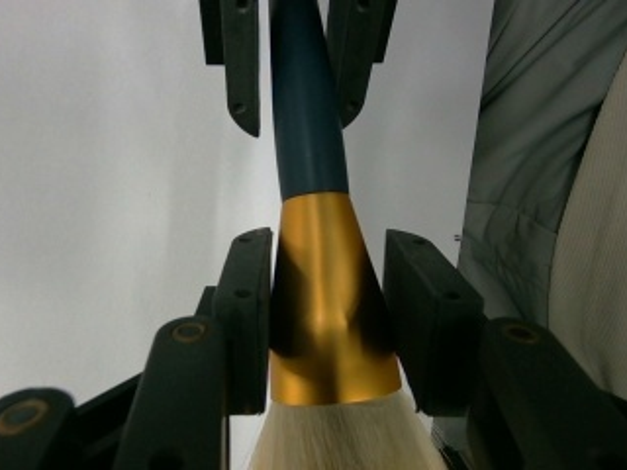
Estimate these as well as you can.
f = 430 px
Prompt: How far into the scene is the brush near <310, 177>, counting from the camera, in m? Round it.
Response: around 0.08 m

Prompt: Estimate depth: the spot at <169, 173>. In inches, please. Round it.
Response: around 7 in

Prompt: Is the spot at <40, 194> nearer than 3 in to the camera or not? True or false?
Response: false

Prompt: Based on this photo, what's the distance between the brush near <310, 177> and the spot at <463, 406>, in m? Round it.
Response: around 0.05 m

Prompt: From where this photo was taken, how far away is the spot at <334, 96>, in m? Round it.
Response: around 0.09 m

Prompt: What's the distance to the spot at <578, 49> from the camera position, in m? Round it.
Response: around 0.23 m

